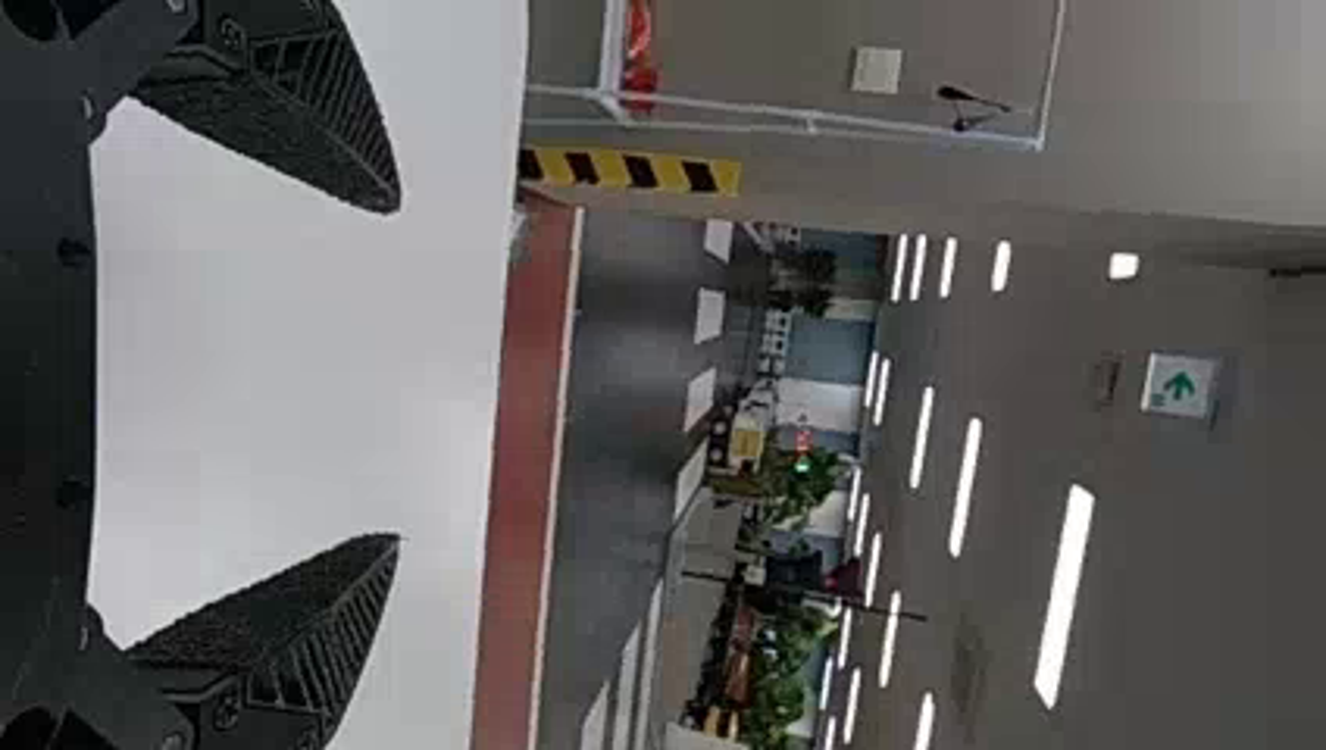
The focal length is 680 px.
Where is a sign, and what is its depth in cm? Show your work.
Location: (1180, 385)
Edges: (1175, 413), (1184, 357)
Size in pixels = √((1184 - 1175)² + (413 - 357)²) = 57 px
Actual size ≈ 22.2 cm
Distance from the camera = focal length × actual size / size in pixels = 680 × 22.2 / 57 = 264.8 cm
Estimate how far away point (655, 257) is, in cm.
474.1
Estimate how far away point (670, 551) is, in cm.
689.3
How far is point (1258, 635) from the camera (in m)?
2.327
